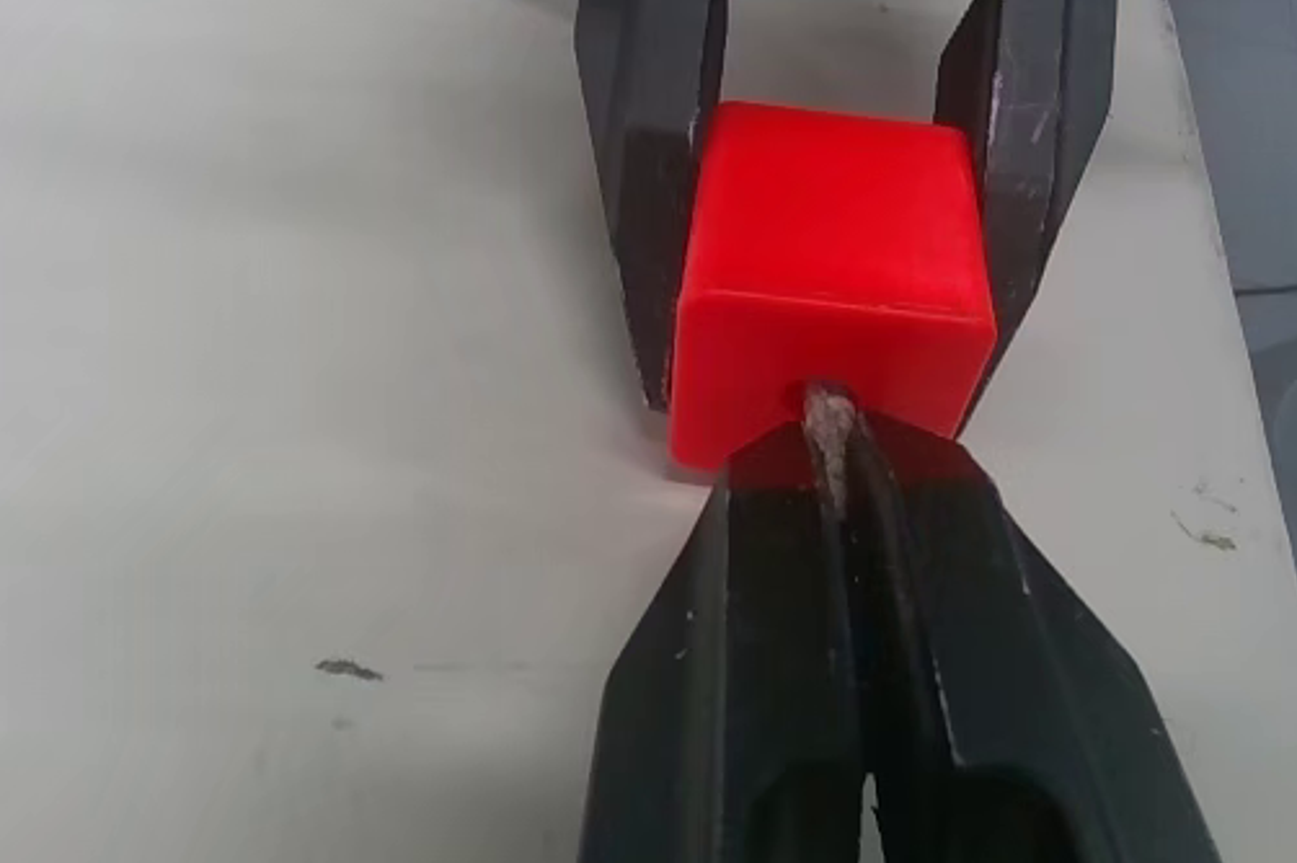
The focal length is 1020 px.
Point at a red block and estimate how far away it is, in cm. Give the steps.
Pixel: (833, 249)
Opposite edges: (682, 282), (991, 310)
Apparent span = √((991 - 682)² + (310 - 282)²) = 310 px
Real span ≈ 3.0 cm
Depth = focal length · real span / apparent span = 1020 · 3.0 / 310 = 9.9 cm
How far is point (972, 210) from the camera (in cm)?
10.1
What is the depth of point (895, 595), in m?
0.068
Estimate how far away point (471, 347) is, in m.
0.124
